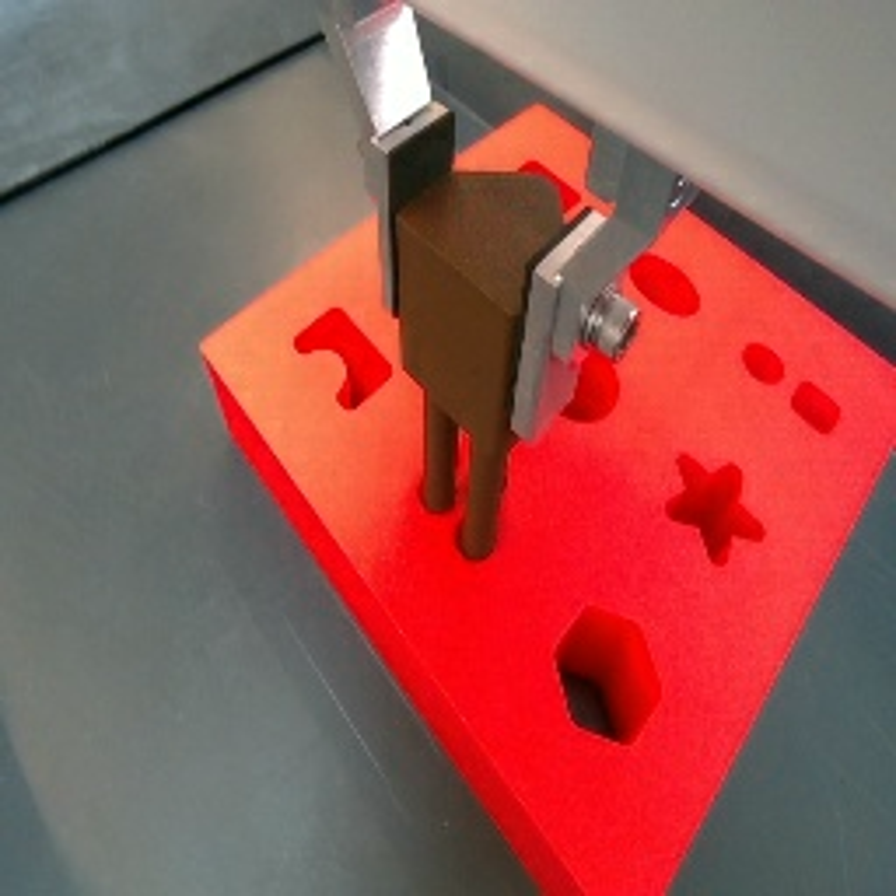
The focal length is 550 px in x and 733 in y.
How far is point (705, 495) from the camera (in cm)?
22.5
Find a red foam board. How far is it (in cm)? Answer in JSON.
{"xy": [666, 547], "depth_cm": 20.3}
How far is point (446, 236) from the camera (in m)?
0.129
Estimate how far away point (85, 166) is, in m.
0.362
